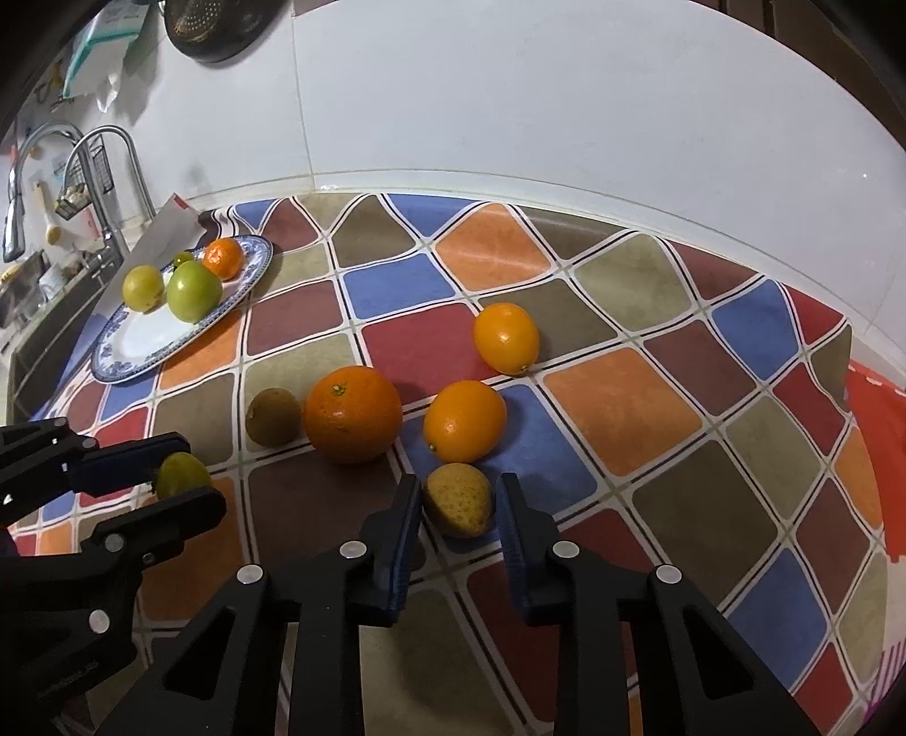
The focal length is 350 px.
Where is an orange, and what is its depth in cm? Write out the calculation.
Location: (467, 418)
Opposite edges: (434, 452), (495, 391)
Apparent span = sqrt((495 - 434)^2 + (452 - 391)^2) = 86 px
Physical span: about 3.4 cm
Depth = focal length * physical span / apparent span = 350 * 3.4 / 86 = 13.8 cm
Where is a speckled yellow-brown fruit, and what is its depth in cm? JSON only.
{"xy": [457, 491], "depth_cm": 11.6}
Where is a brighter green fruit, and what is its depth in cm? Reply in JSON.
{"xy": [193, 290], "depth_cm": 19.5}
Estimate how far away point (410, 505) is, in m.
0.102
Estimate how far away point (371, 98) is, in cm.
21.0
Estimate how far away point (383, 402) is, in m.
0.133
